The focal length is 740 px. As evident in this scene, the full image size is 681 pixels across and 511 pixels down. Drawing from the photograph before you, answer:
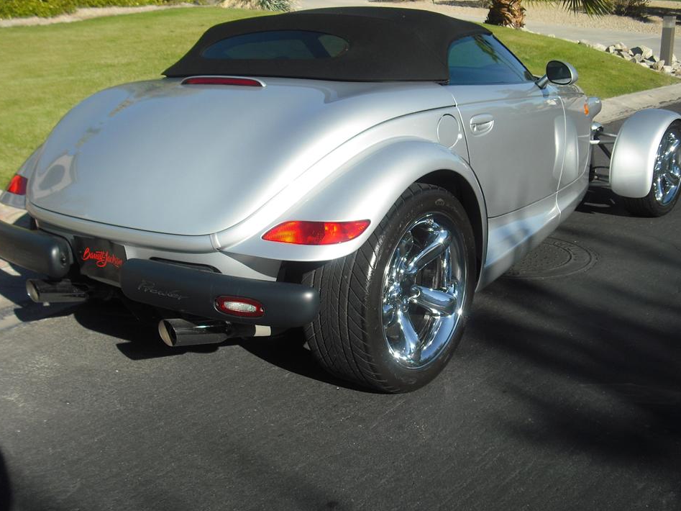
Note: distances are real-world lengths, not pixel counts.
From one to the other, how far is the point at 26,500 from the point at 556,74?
3.59 meters

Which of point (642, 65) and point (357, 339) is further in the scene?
point (642, 65)

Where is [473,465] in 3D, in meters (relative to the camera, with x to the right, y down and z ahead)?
(0.50, 0.79, 2.79)

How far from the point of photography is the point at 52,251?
3.17m

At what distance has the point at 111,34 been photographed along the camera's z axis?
14036 mm

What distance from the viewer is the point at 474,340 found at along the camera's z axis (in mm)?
3823

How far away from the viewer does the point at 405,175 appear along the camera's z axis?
9.79 feet

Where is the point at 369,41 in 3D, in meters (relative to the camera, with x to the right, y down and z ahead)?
(0.15, -1.08, 3.74)

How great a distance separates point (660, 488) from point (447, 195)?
1.43m

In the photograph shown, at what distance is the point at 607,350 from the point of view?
3657 mm

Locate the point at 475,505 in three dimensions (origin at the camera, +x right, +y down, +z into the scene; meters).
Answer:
(0.47, 0.86, 2.57)

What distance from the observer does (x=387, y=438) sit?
299 centimetres

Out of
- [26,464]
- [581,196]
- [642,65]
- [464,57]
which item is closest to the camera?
[26,464]

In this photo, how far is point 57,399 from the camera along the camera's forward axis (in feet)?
11.1

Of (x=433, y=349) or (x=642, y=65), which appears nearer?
(x=433, y=349)

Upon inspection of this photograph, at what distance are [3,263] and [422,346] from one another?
314 cm

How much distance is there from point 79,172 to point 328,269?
49.0 inches

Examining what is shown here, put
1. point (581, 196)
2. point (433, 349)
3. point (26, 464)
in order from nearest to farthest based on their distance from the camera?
1. point (26, 464)
2. point (433, 349)
3. point (581, 196)

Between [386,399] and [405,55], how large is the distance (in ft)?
5.50

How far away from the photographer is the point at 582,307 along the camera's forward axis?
4.16m

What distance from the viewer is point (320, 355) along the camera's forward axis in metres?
3.07

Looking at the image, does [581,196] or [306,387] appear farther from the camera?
[581,196]

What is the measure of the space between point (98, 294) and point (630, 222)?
4041 mm
